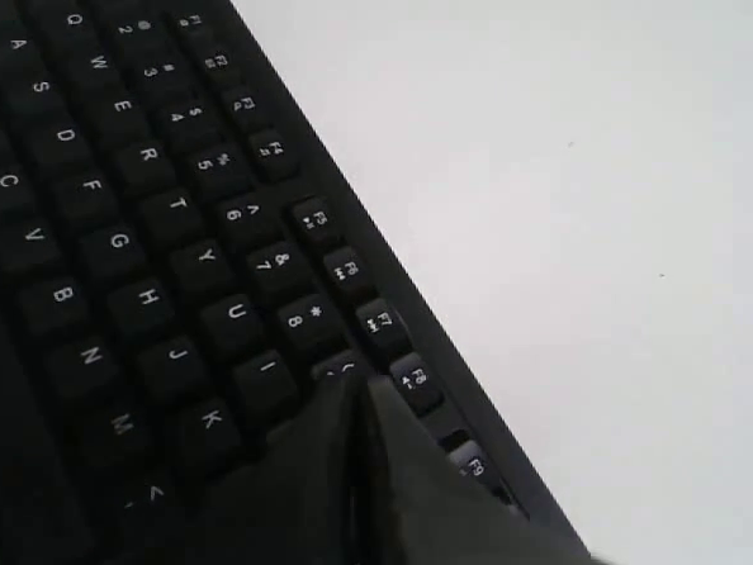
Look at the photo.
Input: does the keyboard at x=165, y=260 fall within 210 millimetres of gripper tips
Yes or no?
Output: Yes
